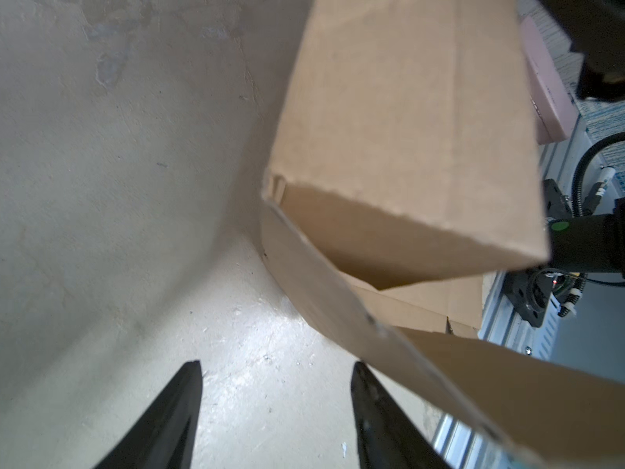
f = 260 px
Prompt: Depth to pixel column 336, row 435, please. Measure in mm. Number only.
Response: 201

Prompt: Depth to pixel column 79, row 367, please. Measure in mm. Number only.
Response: 122

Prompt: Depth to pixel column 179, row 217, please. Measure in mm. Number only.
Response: 155

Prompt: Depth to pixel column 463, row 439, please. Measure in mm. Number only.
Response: 270

